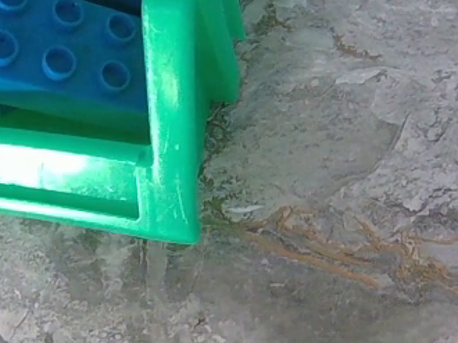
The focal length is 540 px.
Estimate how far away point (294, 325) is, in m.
0.163
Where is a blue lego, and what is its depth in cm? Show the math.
Position in the image: (54, 53)
Edge pixels: (51, 112), (77, 0)
Span in pixels = √((77 - 51)² + (112 - 0)²) = 115 px
True span ≈ 3.4 cm
Depth = focal length · true span / span in pixels = 540 · 3.4 / 115 = 16.0 cm
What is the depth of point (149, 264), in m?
0.177
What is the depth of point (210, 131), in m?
0.186
